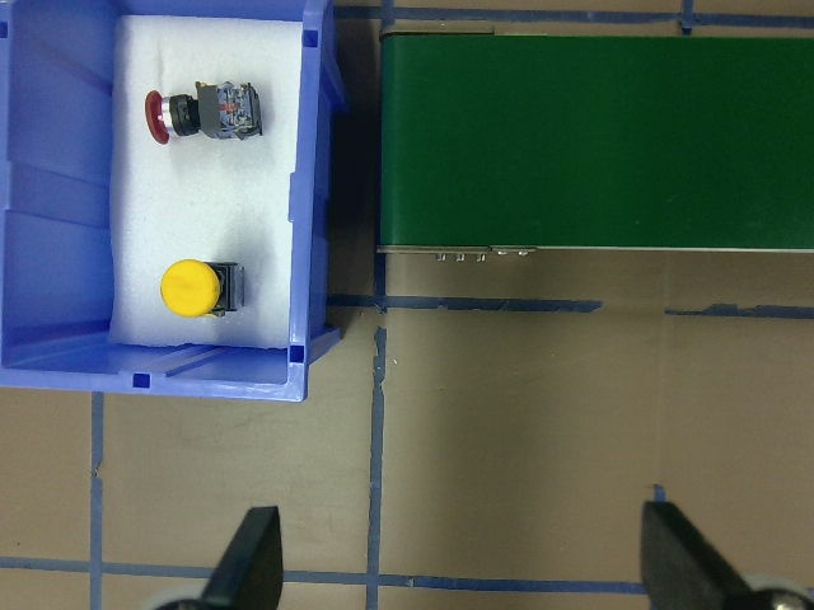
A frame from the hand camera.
If the blue plastic bin at (57, 43) is your reference, is the yellow-capped button up or down in this image? Answer: Down.
Hey, can you tell whether the yellow-capped button is left or right of the gripper in this picture? Answer: Left.
Hey, the gripper's getting a bit close to the blue plastic bin at (57, 43) — which way should it scoot sideways to back off? Answer: Right.
